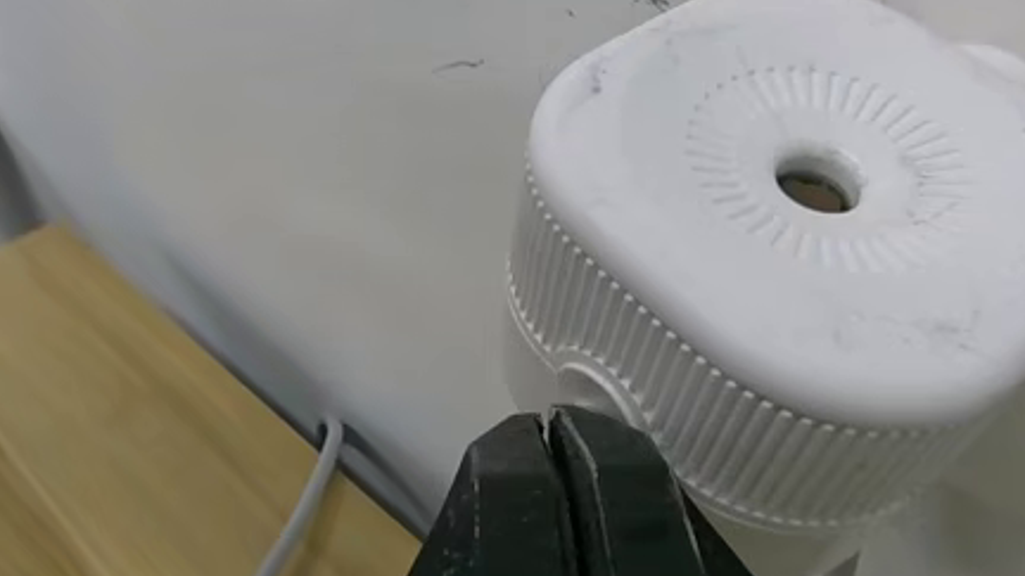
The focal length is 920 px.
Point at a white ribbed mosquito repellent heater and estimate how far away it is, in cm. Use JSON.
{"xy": [815, 226], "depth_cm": 9.2}
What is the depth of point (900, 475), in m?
0.09
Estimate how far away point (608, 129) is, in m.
0.10
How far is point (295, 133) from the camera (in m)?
0.33
